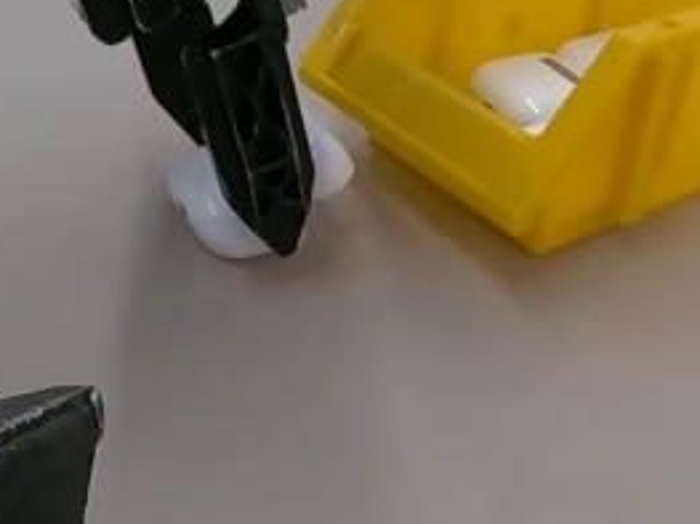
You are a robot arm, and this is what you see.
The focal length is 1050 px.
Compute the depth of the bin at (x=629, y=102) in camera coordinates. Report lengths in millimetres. 326 mm
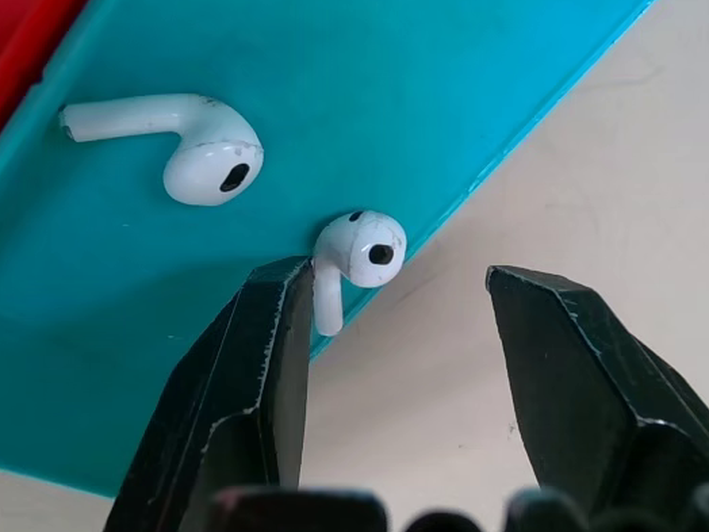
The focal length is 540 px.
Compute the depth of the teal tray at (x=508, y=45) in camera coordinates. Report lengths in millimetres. 97 mm
